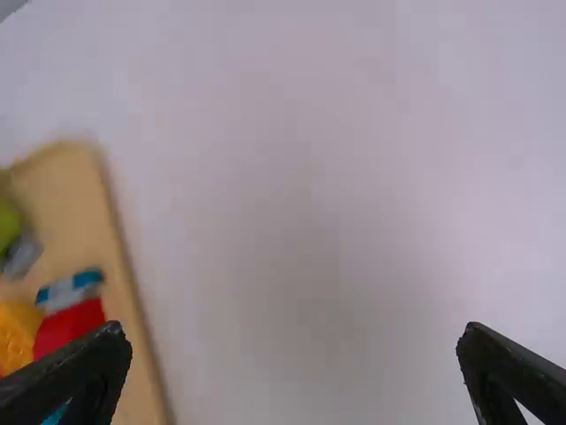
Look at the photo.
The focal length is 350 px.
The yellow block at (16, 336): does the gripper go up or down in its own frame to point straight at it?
Down
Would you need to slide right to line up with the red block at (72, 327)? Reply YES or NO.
NO
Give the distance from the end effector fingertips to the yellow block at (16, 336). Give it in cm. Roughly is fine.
About 22 cm
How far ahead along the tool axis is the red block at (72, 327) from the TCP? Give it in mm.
About 88 mm
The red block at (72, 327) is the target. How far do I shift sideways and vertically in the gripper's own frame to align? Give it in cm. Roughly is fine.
13 cm to the left, 8 cm down
